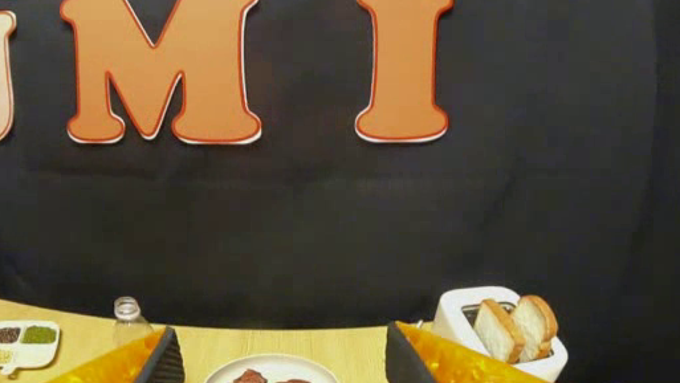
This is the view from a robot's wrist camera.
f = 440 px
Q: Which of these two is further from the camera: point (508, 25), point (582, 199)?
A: Point (582, 199)
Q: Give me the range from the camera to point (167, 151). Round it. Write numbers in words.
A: Seventy centimetres
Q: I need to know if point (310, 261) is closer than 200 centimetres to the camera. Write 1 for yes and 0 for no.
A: 1
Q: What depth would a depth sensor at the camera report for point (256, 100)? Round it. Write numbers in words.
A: Sixty-nine centimetres
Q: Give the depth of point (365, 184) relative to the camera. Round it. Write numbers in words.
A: Seventy-six centimetres
